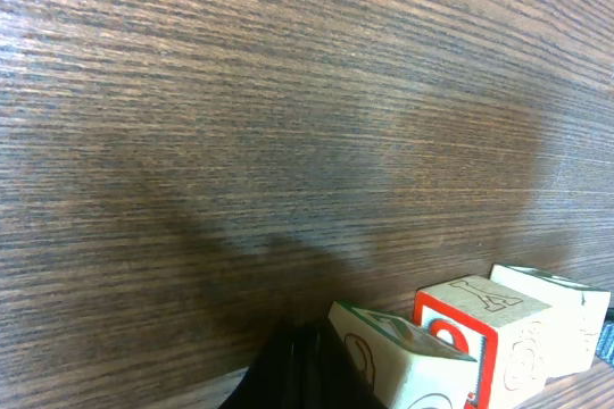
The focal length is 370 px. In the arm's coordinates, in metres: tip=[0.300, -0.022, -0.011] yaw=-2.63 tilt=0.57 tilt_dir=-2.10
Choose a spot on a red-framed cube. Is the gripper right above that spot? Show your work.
Red-framed cube: pixel (484, 333)
Where the gripper would land: (292, 326)
Offset right in the image ≈ 0.046 m
Offset up in the image ≈ -0.002 m
Image right, in the arm's axes = (cos(yaw), sin(yaw)) = (cos(-2.63), sin(-2.63)) = (-0.872, -0.490)
Image up, in the arm's axes = (-sin(yaw), cos(yaw)) = (0.490, -0.872)
Move = offset right × image right + offset up × image up = 0.046 × (-0.872, -0.490) + (-0.002) × (0.490, -0.872) = (-0.041, -0.021) m
Target = tip + move = (0.300, -0.022) + (-0.041, -0.021) = (0.259, -0.043) m
Length of the move = √((-0.041)² + (-0.021)²) = 0.046 m
Lined up (within 0.02 m)? 0.046 ≥ 0.02, so no
